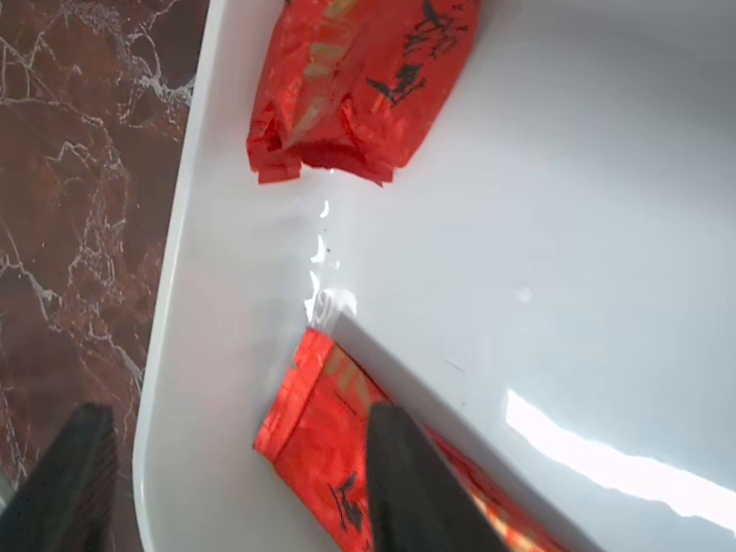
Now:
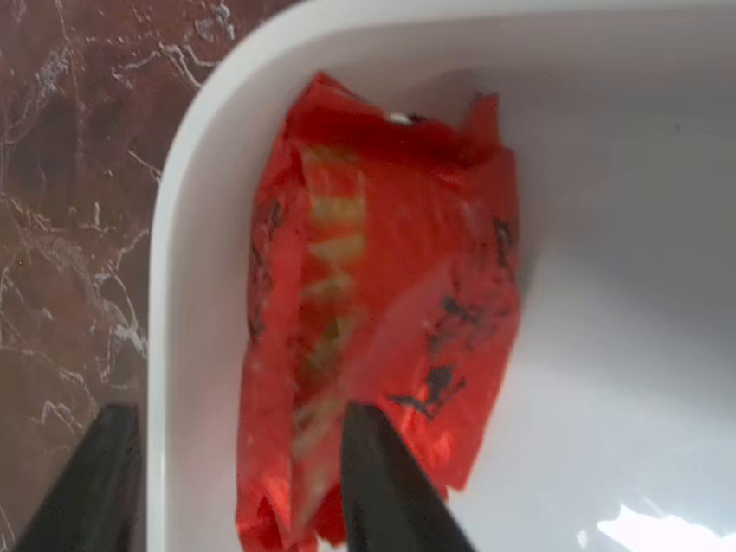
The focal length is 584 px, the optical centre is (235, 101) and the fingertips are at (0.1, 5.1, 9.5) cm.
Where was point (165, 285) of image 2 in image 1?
out of view
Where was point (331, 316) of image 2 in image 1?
out of view
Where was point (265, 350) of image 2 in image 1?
[296, 6]
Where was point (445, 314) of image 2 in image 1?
[423, 19]
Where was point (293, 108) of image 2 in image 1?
out of view
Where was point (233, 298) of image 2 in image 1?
out of view
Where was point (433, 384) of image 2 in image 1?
[402, 79]
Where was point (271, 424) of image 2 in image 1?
[291, 58]
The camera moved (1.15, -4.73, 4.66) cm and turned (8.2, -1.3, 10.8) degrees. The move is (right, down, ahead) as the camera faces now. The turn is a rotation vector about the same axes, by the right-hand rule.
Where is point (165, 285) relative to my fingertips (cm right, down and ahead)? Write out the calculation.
Same point in image 1: out of view, so can't triangulate
Depth ≈ 11.3 cm
Right of the camera ≈ -1.3 cm
Down from the camera ≈ 3.3 cm
Offset = (right, down, depth) - fingertips = (-1.3, 3.3, 11.3) - (0.1, 5.1, 9.5) = (-1.4, -1.8, 1.8) cm
Between the fingers? no
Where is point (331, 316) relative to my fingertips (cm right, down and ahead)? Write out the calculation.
Same point in image 1: out of view, so can't triangulate
Depth ≈ 10.2 cm
Right of the camera ≈ 1.7 cm
Down from the camera ≈ 3.5 cm
Offset = (right, down, depth) - fingertips = (1.7, 3.5, 10.2) - (0.1, 5.1, 9.5) = (1.6, -1.6, 0.7) cm
Between the fingers? maybe
